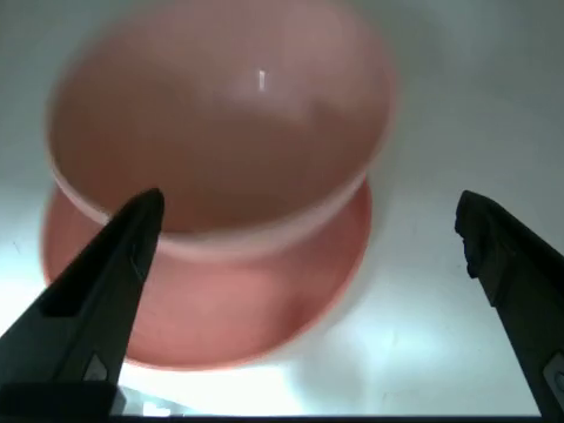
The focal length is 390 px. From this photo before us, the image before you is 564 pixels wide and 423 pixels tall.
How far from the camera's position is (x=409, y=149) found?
0.625 feet

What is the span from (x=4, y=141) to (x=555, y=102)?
305 mm

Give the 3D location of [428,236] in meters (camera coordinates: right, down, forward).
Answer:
(0.067, 0.012, 0.173)

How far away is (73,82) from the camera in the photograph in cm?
16.5

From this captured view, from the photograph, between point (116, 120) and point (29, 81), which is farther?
point (29, 81)

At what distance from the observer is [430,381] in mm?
152

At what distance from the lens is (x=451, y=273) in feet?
0.545

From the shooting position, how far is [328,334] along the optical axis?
16.4cm

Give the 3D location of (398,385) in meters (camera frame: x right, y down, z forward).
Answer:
(0.047, 0.070, 0.153)

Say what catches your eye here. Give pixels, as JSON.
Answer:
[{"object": "bowl", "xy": [216, 129]}]

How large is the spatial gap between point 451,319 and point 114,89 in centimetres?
18.2

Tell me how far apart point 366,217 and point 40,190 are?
0.577 feet

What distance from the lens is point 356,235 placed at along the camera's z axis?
6.81 inches

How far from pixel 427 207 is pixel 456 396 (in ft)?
0.265

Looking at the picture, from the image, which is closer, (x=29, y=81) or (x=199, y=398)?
(x=199, y=398)

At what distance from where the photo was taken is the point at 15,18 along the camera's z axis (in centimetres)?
26.6

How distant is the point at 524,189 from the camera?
176 millimetres
